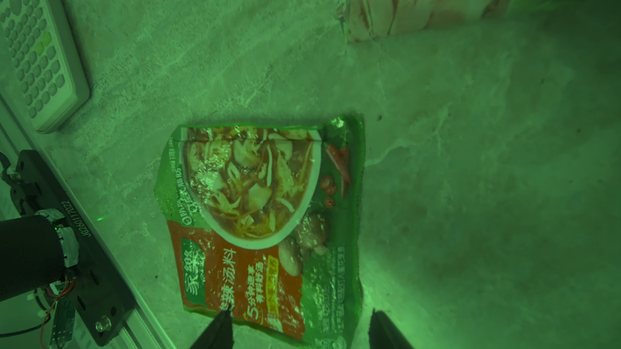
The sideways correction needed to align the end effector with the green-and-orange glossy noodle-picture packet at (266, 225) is 0.018 m to the left.
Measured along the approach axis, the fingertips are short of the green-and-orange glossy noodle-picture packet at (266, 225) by 0.051 m.
